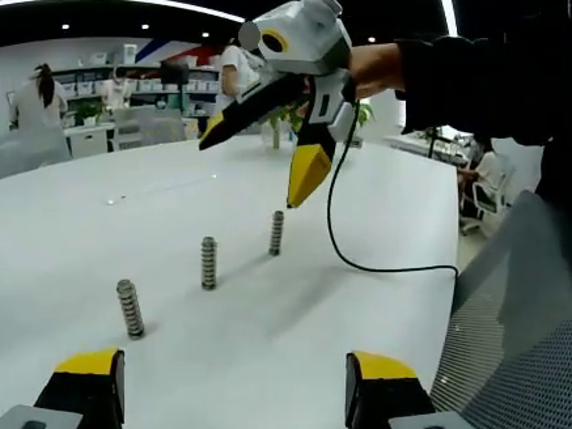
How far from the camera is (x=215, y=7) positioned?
3.785 meters

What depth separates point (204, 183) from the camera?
2.054ft

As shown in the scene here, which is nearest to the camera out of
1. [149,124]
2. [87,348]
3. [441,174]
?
[87,348]

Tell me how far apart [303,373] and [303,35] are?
0.273 m

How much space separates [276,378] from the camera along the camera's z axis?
187 millimetres

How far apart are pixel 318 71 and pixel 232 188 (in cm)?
41.4

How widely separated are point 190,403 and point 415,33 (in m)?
5.867

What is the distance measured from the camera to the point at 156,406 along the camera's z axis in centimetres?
14.4

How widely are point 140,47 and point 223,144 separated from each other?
17.464 feet

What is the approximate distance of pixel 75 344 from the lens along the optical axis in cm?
16.9

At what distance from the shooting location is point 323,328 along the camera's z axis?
9.67 inches

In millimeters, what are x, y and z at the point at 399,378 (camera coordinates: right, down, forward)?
(44, 58, 82)

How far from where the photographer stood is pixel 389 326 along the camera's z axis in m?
0.255

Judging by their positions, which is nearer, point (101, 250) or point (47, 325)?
point (47, 325)

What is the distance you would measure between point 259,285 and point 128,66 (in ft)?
19.259

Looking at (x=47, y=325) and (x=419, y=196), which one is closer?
(x=47, y=325)

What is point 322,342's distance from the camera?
0.755ft

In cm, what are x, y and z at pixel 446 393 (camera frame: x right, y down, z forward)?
(15.5, 15.6, 18.2)

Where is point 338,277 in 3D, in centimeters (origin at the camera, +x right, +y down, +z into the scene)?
(6.5, 7.6, 32.9)

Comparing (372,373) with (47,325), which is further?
(47,325)

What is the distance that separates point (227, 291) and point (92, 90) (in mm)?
5591

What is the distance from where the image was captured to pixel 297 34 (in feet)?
0.639

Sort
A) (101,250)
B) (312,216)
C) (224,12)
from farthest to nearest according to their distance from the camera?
1. (224,12)
2. (312,216)
3. (101,250)
